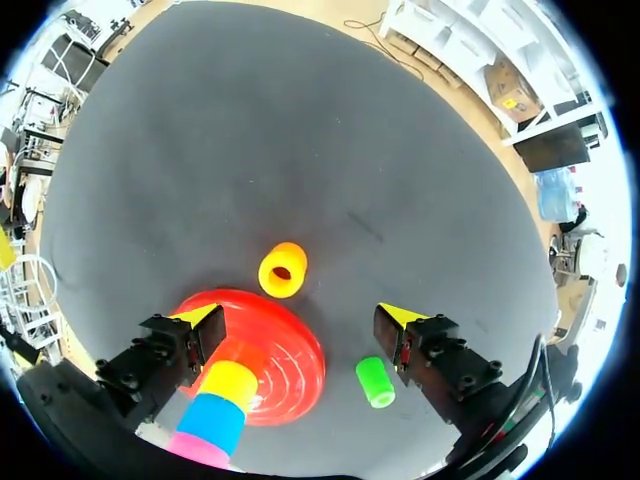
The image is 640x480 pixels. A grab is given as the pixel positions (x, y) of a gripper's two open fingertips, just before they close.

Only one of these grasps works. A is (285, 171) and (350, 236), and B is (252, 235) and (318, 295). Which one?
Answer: B

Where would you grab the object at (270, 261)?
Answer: [[256, 249], [316, 279]]

